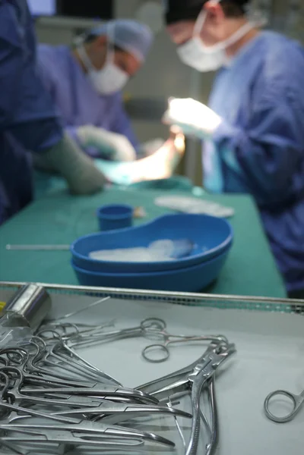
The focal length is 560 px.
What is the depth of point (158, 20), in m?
2.06
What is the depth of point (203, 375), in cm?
76.4
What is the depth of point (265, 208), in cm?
143.9
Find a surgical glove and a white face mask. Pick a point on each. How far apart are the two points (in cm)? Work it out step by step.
Surgical glove: pixel (73, 167), depth ≈ 130.1 cm
White face mask: pixel (206, 52), depth ≈ 154.6 cm
Difference across the image ≈ 47.6 cm
Depth difference = 154.6 − 130.1 = 24.5 cm
Total distance = √(difference across the image² + depth difference²) = √(47.6² + 24.5²) = 53.5 cm
